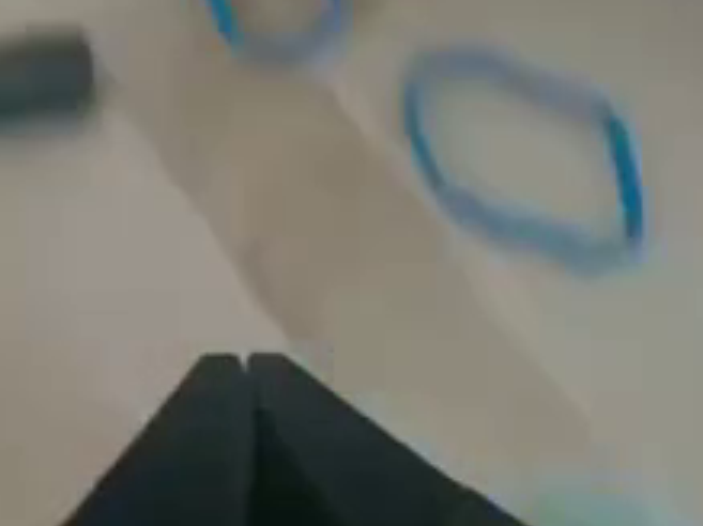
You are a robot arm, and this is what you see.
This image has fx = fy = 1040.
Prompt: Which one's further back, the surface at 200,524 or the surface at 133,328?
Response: The surface at 133,328.

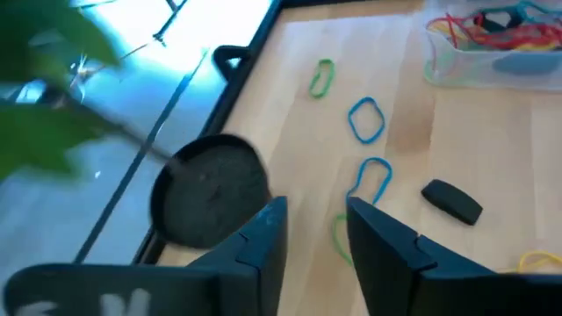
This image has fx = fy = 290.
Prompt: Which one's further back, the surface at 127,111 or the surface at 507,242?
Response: The surface at 127,111.

